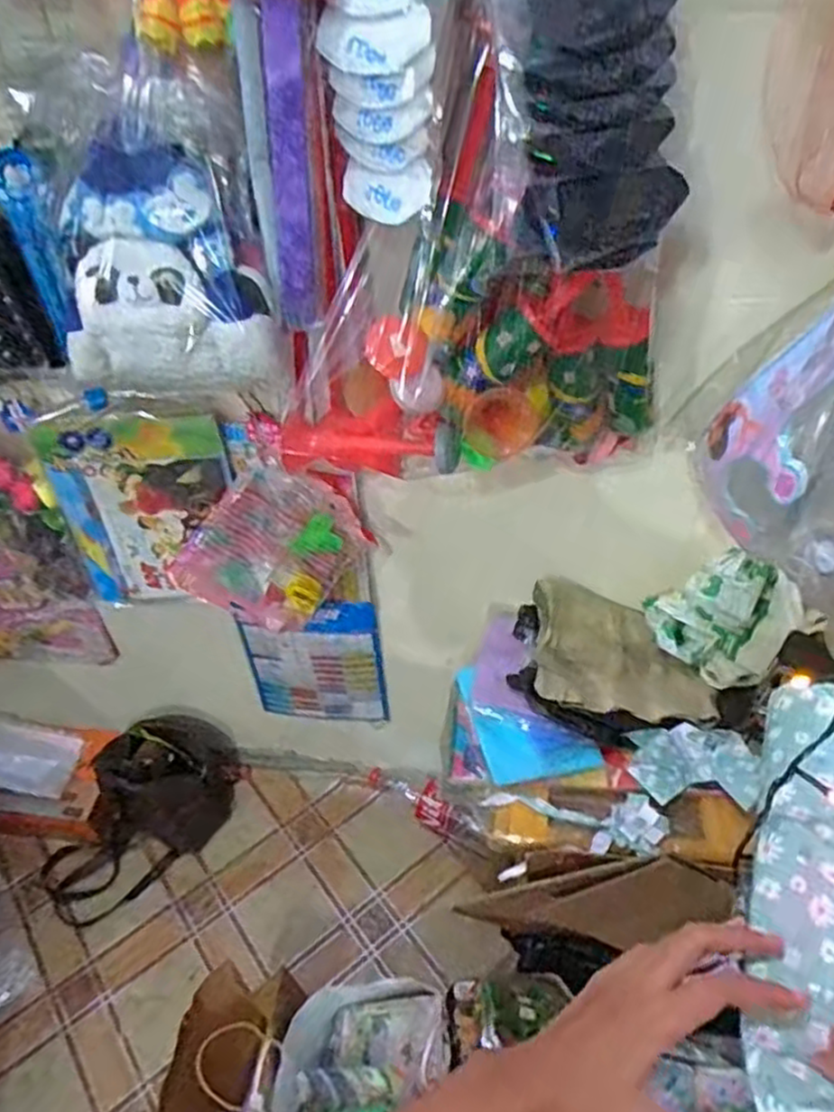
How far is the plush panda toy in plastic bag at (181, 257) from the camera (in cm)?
68.8
